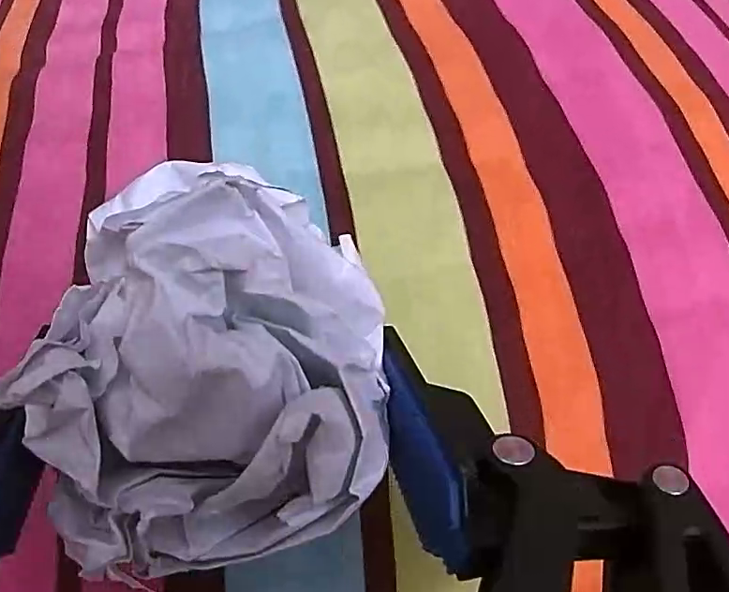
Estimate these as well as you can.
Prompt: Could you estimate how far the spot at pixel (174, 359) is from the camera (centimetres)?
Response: It's 7.9 cm away.

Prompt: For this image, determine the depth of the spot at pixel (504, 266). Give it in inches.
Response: Maybe 6.1 in.

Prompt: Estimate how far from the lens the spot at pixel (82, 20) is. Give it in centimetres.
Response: Looks like 20.0 cm.

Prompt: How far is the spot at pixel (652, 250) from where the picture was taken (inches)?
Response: Somewhere near 6.2 in.

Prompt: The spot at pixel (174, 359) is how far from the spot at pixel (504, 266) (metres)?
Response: Around 0.101 m, point to point.

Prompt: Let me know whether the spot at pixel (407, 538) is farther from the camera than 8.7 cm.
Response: yes

